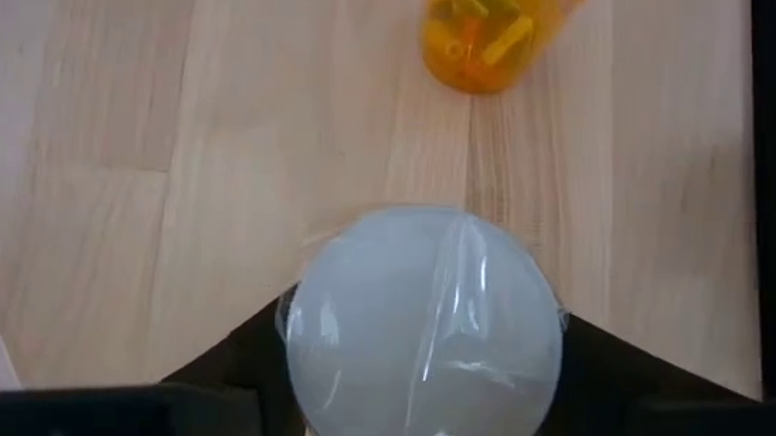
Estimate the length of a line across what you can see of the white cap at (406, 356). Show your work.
Physical size ≈ 4.8 cm
Edge pixels: (305, 420), (542, 272)
Apparent size = √((542 - 305)² + (420 - 272)²) = 279 px
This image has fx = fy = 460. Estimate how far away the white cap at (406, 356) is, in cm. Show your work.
Distance = focal length · physical size / apparent size = 460 · 4.8 / 279 = 7.9 cm
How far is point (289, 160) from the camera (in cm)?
15.5
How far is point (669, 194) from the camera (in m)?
0.15
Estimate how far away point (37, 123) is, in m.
0.16
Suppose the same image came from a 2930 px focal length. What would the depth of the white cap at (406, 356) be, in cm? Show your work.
Distance = focal length · physical size / apparent size = 2930 · 4.8 / 279 = 50.4 cm
